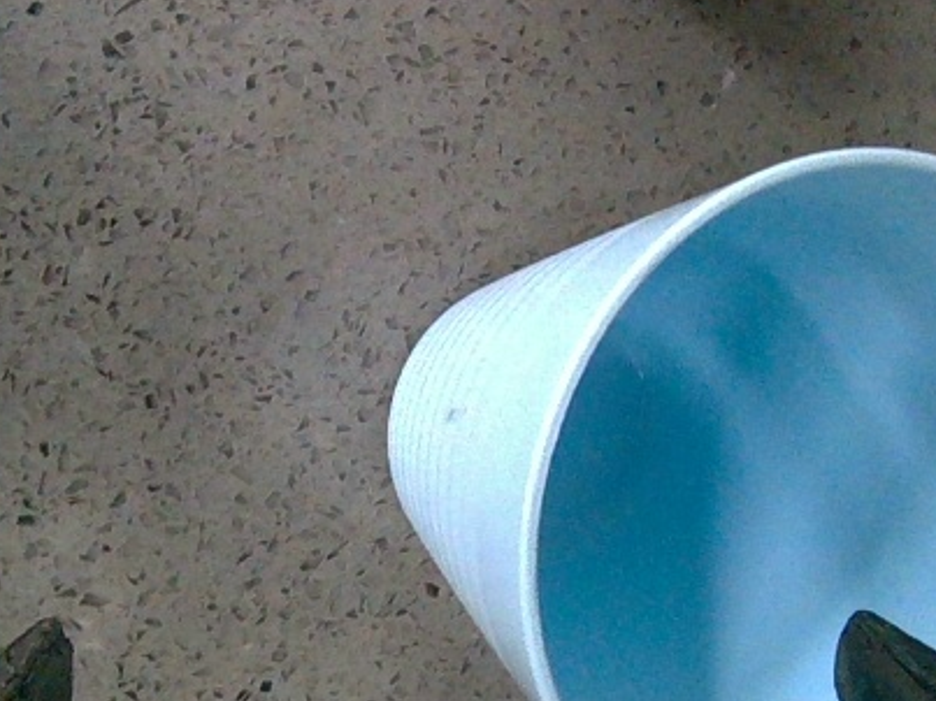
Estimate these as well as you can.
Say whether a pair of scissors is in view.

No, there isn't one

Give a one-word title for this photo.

Cup

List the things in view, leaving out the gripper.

A cup and a speckled surface

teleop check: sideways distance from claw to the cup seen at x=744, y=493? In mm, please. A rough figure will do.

53 millimetres right.

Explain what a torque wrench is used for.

A torque wrench is used to tighten a bolt or nut to a set torque.

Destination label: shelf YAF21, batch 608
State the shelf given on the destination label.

YAF21

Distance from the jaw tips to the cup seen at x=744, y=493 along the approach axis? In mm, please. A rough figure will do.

Approximately 52 millimetres.

